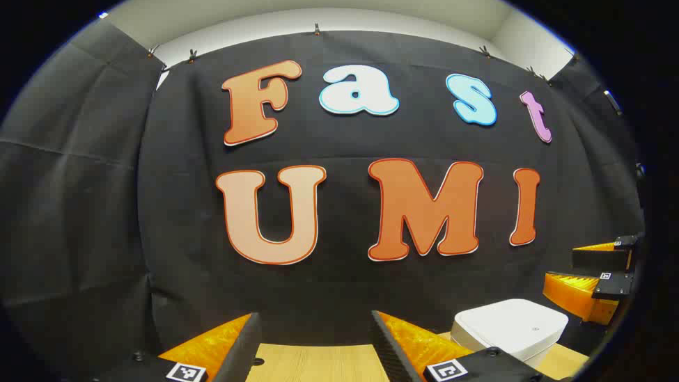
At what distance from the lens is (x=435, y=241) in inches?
19.80

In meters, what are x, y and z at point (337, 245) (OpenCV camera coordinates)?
(-0.003, 0.142, 0.500)

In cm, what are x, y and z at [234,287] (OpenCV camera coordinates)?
(-27.1, 28.0, 48.2)

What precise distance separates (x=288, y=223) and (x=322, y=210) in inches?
3.42

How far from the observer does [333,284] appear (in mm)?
496

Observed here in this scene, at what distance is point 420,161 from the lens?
0.516 metres

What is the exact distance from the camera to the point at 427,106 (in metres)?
0.546

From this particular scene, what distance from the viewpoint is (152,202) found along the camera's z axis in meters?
0.432

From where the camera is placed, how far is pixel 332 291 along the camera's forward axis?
1.627 feet

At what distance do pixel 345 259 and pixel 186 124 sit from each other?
1.992 feet

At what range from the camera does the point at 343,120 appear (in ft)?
1.716

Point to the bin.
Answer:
[511, 326]

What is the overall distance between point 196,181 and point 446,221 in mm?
656

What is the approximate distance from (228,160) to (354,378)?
27.81 inches

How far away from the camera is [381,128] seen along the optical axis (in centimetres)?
52.2
